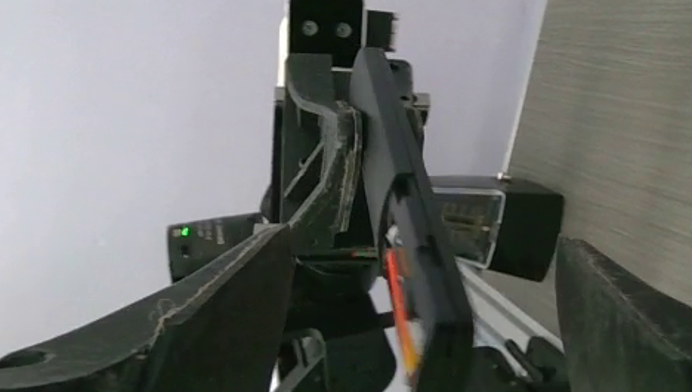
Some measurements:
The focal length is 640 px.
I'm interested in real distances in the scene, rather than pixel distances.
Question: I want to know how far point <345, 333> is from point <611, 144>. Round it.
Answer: 0.33 metres.

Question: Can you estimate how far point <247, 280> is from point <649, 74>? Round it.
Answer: 0.50 metres.

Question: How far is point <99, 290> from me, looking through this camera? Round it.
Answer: 0.72 metres.

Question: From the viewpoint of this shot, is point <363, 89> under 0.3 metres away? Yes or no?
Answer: Yes.

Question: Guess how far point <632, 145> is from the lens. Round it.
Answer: 0.53 metres.

